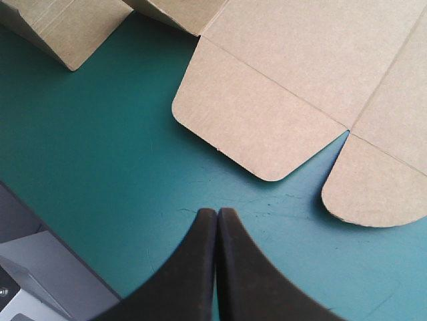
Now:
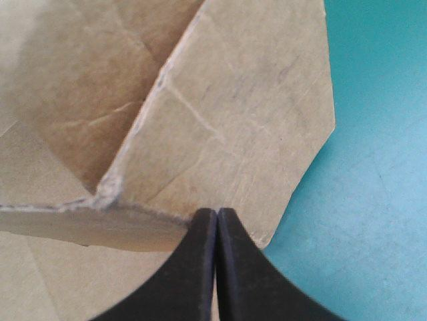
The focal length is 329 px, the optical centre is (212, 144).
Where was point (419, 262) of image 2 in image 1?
[373, 21]
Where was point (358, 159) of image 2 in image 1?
out of view
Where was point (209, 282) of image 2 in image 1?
on the gripper
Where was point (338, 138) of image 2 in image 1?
out of view
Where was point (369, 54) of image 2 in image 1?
out of view
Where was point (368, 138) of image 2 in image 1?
out of view
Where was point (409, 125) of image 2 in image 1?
out of view
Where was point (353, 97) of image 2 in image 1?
out of view
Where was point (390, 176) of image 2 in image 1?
out of view
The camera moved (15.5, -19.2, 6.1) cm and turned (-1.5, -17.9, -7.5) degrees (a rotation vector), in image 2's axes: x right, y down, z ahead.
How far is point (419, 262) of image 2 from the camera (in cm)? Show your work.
Match in image 1: (373, 21)
Lens distortion: small
Without the rotation = (373, 21) rotated by (1.5, 17.9, 7.5) degrees = (554, 14)
Parallax in y = 14 − 262 = -248 px
Pixels from centre = 14 − 144 = -130 px
Depth = (focal length × move down − pixels from centre × move ahead) ÷ parallax = (329 × (-19.2) − (-130) × 6.1) ÷ (-248) = (-6316.8 − (-793)) ÷ (-248) = -5523.8 ÷ (-248) = 22.3 cm
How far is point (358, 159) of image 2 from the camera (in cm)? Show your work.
Match in image 1: out of view, so can't triangulate
Estimated depth ≈ 25.9 cm
